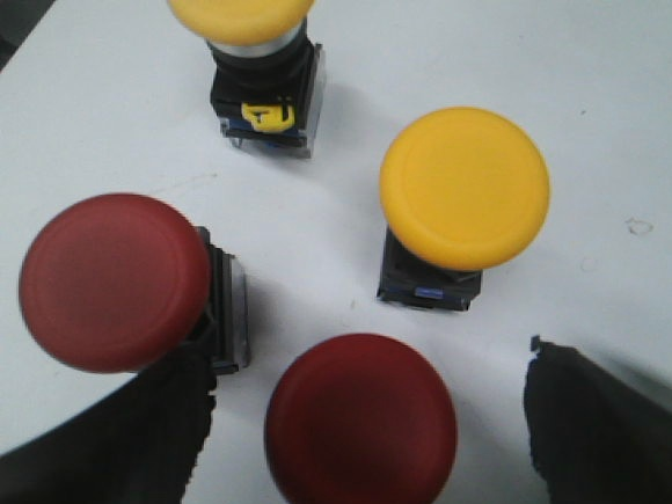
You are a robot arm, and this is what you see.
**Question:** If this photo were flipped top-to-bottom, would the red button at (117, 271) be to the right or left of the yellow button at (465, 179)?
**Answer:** Left.

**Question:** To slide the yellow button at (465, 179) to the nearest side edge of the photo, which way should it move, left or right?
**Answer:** Right.

